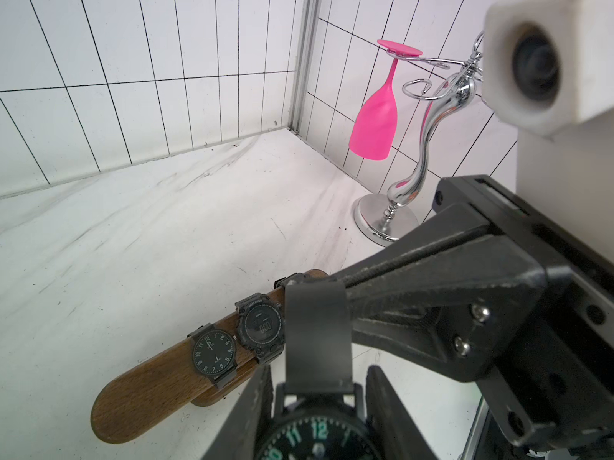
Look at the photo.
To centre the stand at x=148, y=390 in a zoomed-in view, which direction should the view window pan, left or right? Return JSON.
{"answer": "left"}
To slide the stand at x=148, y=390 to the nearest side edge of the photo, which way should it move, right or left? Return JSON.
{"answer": "left"}
